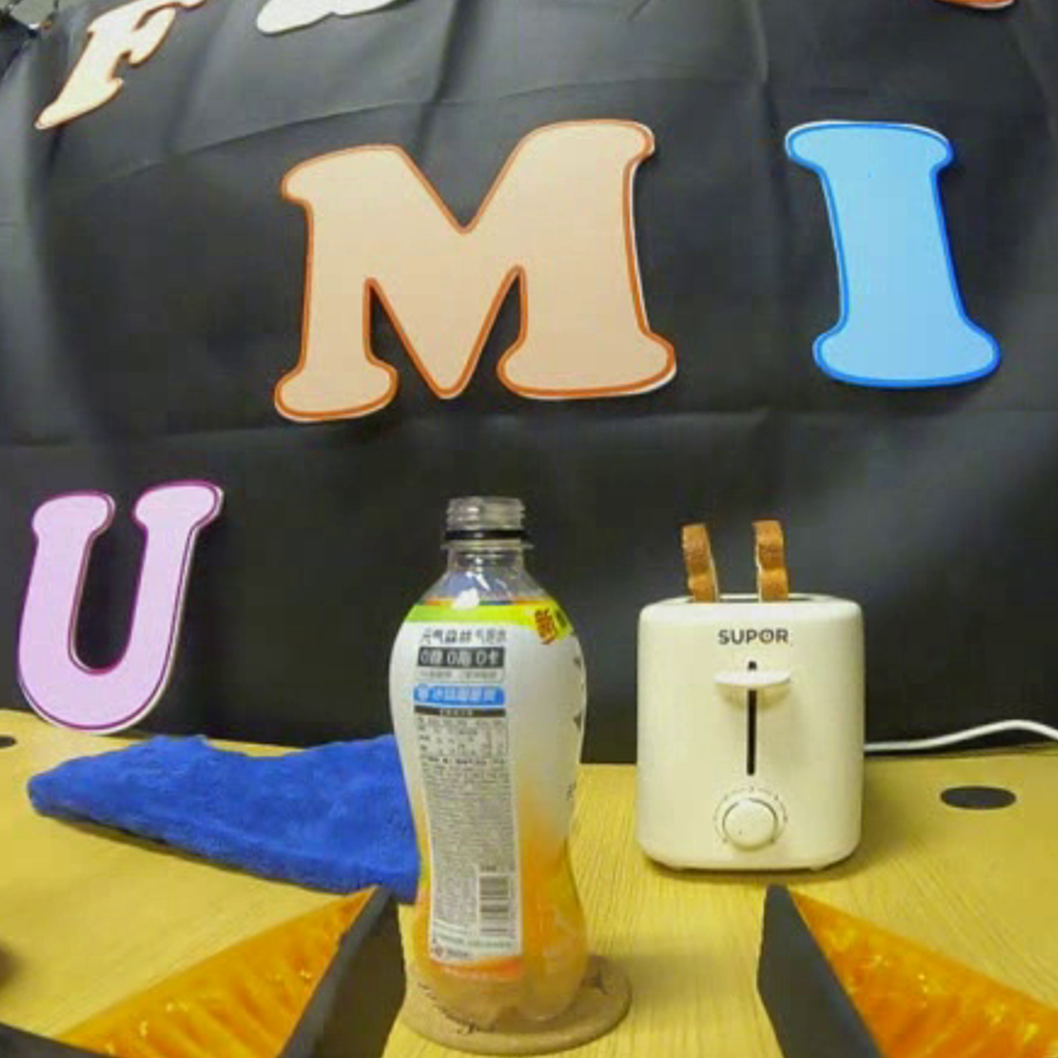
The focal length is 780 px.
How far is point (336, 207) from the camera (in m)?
0.759
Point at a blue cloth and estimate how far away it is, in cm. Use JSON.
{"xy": [297, 818], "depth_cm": 43.3}
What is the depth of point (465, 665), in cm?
22.8
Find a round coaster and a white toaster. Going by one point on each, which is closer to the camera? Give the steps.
Round coaster: at (601, 1000), depth ≈ 26.5 cm
White toaster: at (752, 665), depth ≈ 39.9 cm
Compare the depths: 26.5 < 39.9
Closer to the camera: round coaster
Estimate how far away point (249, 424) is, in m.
0.819
